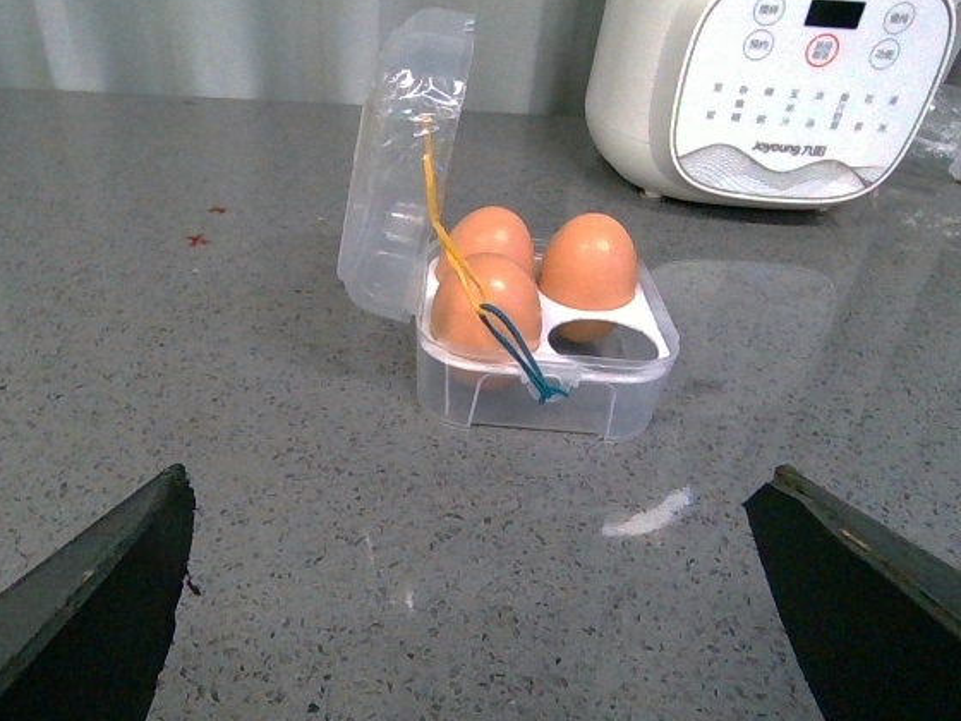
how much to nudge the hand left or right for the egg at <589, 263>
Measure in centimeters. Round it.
Right by 6 cm.
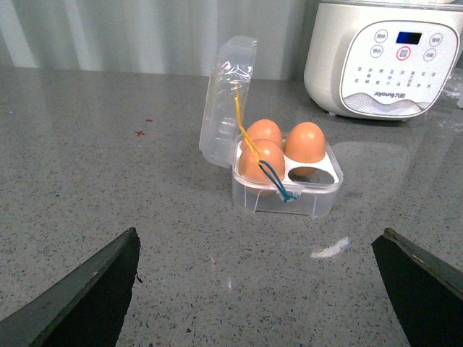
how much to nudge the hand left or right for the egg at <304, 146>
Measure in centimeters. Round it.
Right by 6 cm.
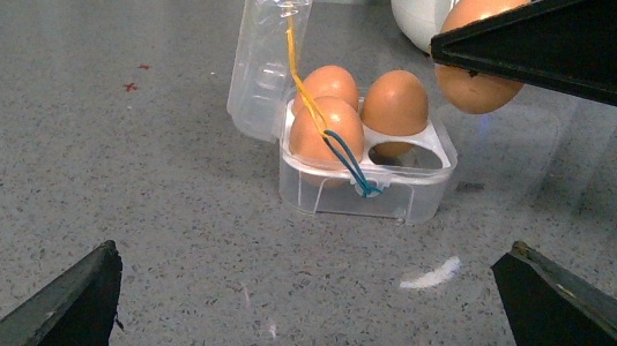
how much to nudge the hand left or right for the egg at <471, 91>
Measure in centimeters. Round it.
Right by 8 cm.
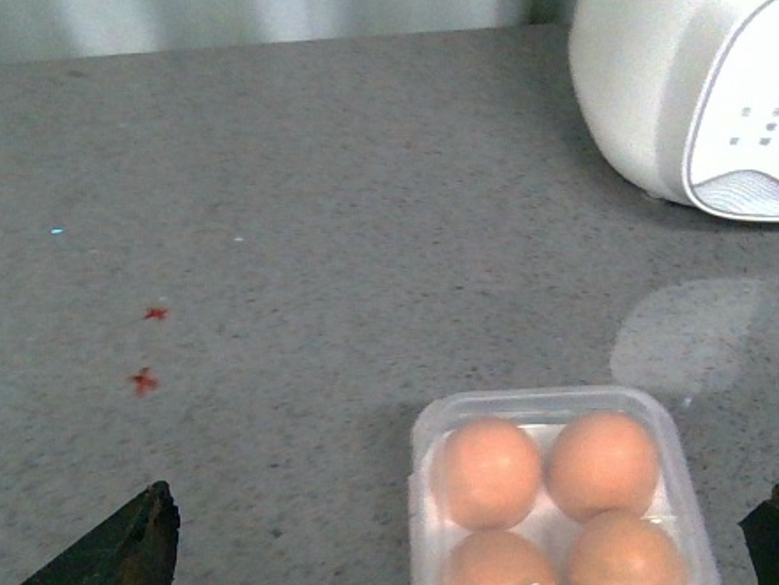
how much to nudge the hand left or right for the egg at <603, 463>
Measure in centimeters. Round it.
Right by 7 cm.
